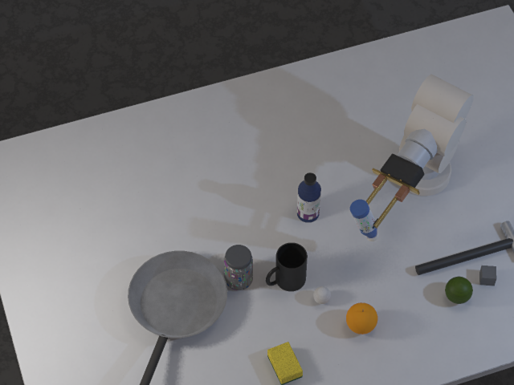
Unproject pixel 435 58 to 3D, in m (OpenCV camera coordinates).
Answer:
(0.492, -0.368, 3.580)

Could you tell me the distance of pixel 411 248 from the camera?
324.7 centimetres

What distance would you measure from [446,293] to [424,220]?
9.15 inches

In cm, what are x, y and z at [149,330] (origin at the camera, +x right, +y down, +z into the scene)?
(-25.3, 32.5, 307.1)

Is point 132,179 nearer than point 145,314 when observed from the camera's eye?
No

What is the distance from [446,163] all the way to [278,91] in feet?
1.732

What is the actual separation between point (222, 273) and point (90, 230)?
0.370 m

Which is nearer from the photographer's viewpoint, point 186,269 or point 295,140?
point 186,269

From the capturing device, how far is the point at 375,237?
3.124 meters

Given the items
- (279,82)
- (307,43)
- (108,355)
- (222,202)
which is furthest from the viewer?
(307,43)

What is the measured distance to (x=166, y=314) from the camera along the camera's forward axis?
10.301 feet

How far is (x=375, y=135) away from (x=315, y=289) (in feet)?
1.680

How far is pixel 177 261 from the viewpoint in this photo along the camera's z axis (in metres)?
3.201

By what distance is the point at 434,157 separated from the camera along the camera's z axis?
3.203 meters

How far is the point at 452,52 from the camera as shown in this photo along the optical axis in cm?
359.2

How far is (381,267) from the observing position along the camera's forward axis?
3217 millimetres

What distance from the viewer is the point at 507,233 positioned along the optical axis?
127.76 inches
